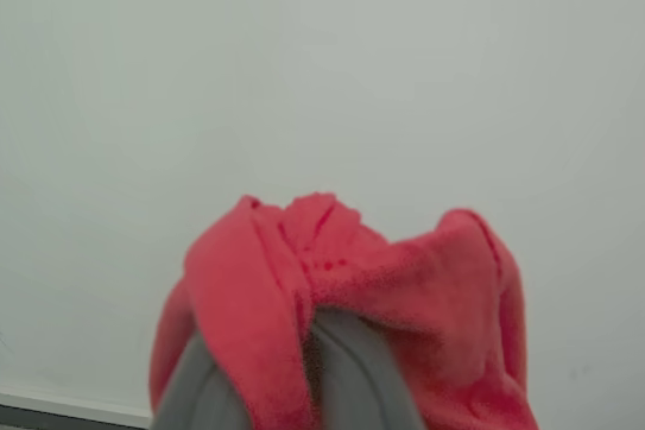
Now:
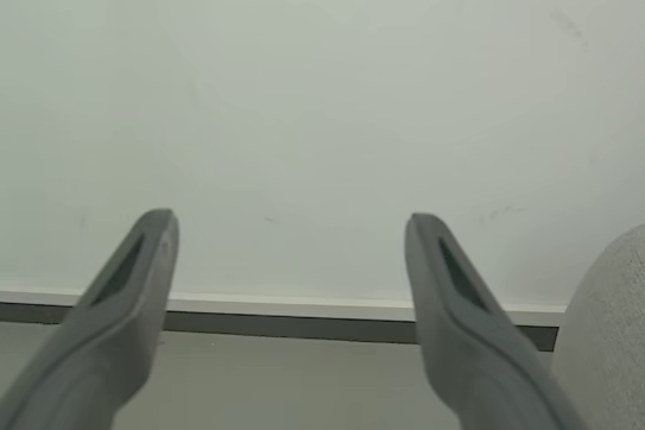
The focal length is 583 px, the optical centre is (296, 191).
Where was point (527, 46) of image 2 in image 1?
[626, 192]
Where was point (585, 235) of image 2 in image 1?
out of view
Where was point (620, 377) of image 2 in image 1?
out of view
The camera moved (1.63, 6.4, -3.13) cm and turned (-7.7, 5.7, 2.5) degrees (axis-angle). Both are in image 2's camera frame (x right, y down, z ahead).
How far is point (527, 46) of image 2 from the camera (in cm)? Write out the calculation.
In image 1: (626, 192)
Lens distortion: small
Corrected for the turn = (626, 192) rotated by (7.7, -5.7, -2.5) degrees = (554, 102)
Parallax in y = 102 - 46 = 56 px
Pixels from centre = 102 - 191 = -89 px
Depth = (focal length × move down - pixels from centre × move ahead) / parallax = (583 × 6.4 - (-89) × (-3.13)) / 56 = (3731.2 - 278.57) / 56 = 3452.63 / 56 = 61.7 cm
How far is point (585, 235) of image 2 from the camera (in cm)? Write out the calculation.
In image 1: out of view, so can't triangulate
Depth by eye ≈ 69.9 cm
